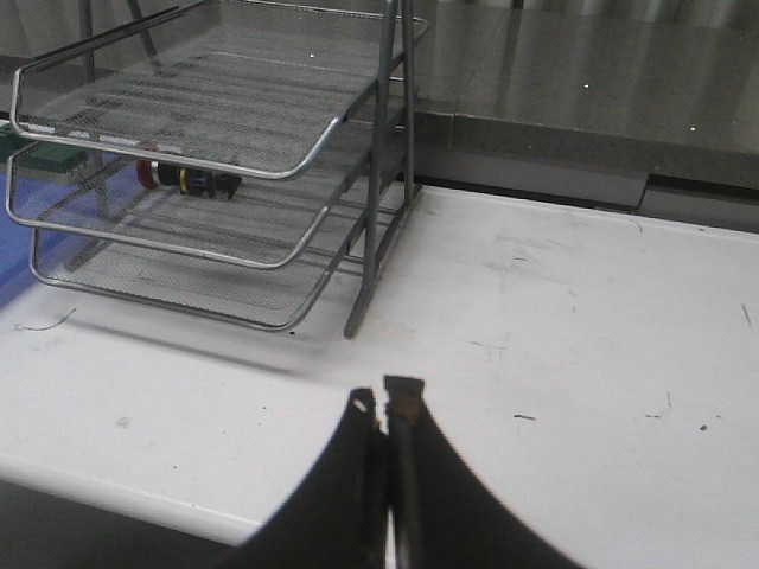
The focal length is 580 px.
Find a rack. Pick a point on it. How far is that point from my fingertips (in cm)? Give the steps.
Where the fingertips would meet: at (391, 431), depth ≈ 11.7 cm
Rack: at (267, 94), depth ≈ 52.2 cm
Forward = object depth - fingertip depth = 52.2 - 11.7 = 40.5 cm
Right of the fingertips ≈ -10.0 cm
Down from the fingertips ≈ -18.9 cm
Total distance = √(forward² + right² + down²) = √(40.5² + (-10.0)² + (-18.9)²) = 45.8 cm
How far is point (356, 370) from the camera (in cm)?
46.5
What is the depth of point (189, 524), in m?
0.36
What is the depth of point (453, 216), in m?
0.67
